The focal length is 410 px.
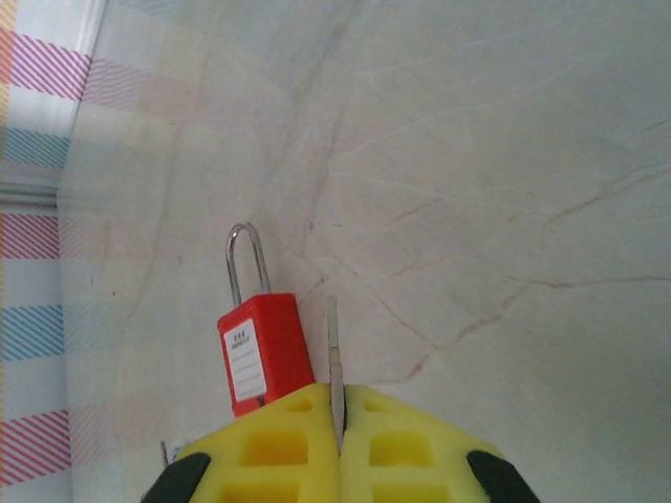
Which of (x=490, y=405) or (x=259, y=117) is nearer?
(x=490, y=405)

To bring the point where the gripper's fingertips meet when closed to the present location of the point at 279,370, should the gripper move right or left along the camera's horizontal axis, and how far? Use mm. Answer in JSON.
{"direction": "left", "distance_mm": 22}

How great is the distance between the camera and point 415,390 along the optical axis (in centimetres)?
13.2

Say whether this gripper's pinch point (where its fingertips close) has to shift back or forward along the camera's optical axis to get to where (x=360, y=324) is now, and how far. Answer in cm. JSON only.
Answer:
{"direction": "forward", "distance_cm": 5.8}

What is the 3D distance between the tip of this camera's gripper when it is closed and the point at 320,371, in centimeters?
7.6

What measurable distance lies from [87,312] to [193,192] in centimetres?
34.2

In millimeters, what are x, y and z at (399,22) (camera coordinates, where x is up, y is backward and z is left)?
(78, -139, -24)

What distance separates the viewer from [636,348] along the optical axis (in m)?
0.09

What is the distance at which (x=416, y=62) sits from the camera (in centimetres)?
13.3

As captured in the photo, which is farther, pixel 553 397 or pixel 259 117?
pixel 259 117

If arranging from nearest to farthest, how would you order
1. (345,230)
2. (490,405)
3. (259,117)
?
(490,405) → (345,230) → (259,117)

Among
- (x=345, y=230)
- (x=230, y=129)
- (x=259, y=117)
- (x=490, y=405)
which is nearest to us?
(x=490, y=405)

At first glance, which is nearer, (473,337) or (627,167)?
(627,167)

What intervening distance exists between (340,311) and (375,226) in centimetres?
3.7

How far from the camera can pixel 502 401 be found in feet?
0.36

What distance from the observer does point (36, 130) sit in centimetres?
61.5

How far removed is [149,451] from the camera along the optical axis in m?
0.33

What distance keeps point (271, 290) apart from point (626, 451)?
144 mm

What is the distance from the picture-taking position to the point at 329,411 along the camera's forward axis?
78 mm

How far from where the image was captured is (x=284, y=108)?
0.19 metres

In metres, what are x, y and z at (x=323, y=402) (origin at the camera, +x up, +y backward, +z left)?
(-0.030, -0.081, 0.001)

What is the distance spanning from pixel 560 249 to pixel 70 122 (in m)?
0.71

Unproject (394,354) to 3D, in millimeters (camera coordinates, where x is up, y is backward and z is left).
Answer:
(-34, -138, -22)

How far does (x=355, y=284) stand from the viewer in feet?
0.50

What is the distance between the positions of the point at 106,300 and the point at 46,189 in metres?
0.44

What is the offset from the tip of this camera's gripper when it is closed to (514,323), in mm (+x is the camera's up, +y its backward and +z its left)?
(17, -15, -47)

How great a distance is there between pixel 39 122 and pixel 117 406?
459 millimetres
